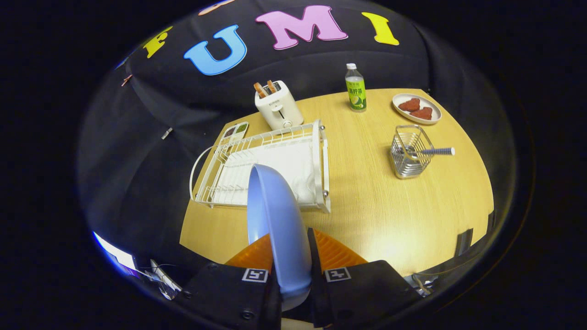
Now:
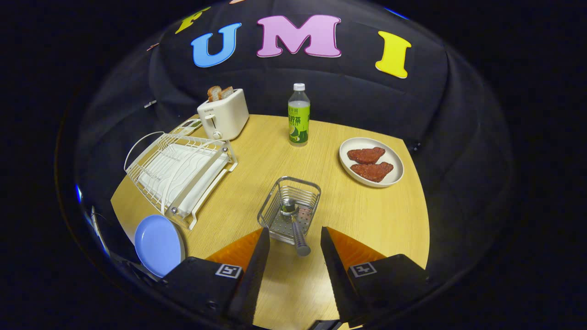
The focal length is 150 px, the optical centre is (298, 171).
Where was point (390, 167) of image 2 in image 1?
[430, 108]
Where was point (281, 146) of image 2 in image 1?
[349, 116]
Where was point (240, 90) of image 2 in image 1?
[280, 82]
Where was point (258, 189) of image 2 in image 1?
[364, 153]
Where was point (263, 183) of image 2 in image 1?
[362, 146]
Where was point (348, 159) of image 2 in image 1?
[403, 110]
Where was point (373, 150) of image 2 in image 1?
[412, 100]
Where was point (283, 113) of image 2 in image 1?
[323, 92]
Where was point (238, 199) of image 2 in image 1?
[358, 161]
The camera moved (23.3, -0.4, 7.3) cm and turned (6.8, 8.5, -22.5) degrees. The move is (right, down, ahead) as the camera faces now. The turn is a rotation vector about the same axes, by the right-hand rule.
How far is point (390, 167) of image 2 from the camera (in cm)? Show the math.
Same point in image 1: (430, 108)
Lens distortion: too large to triangulate
Estimated depth ≈ 37.0 cm
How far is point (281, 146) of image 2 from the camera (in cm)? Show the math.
Same point in image 1: (349, 116)
Lens distortion: too large to triangulate
Estimated depth ≈ 46.5 cm
